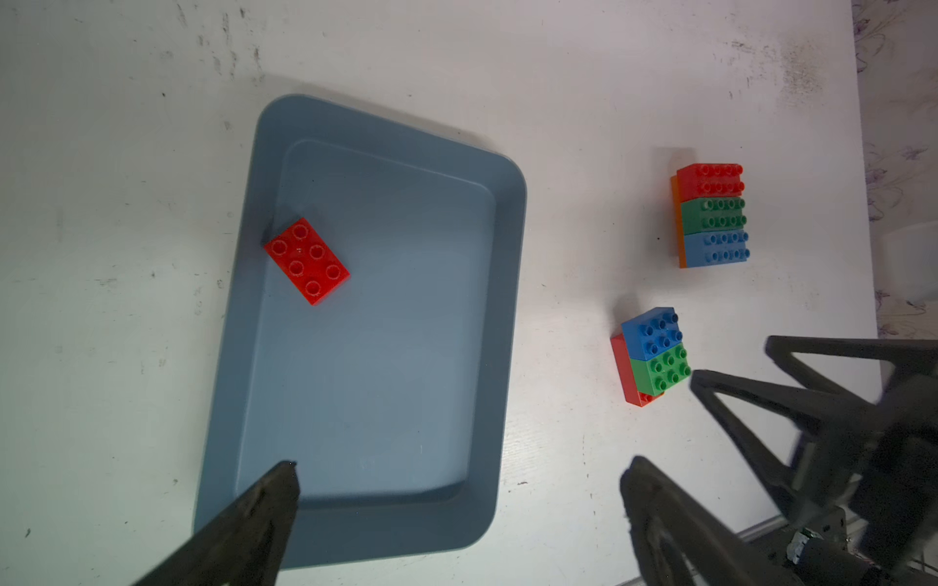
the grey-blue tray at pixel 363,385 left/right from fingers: left: 7.6 cm
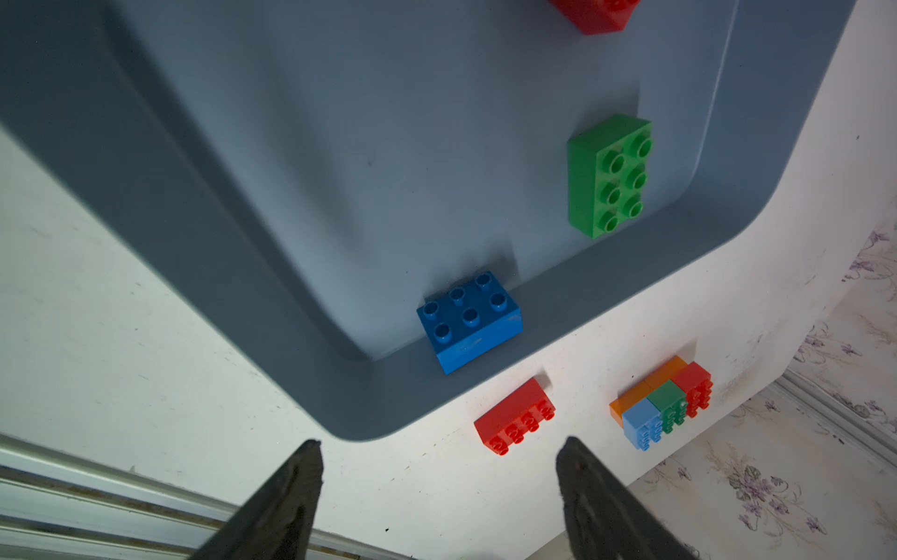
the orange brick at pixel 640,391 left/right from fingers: right: 22.1 cm
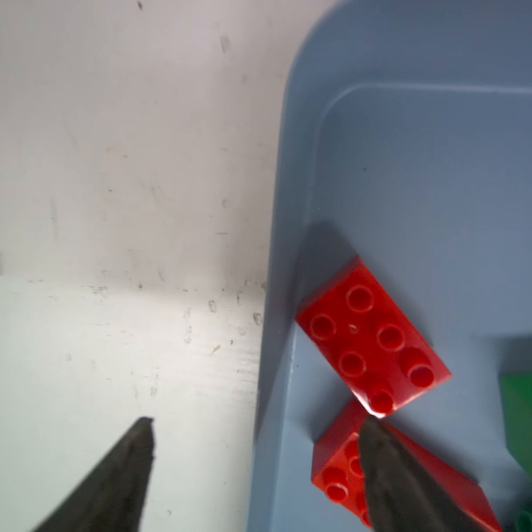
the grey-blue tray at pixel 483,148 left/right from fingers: right: 8.1 cm
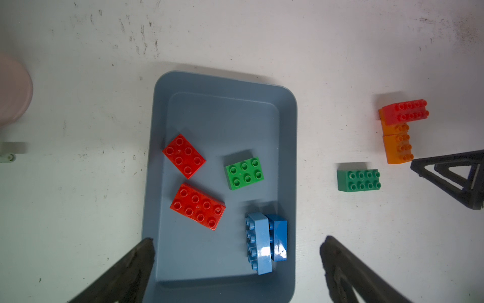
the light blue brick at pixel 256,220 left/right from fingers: right: 2.2 cm
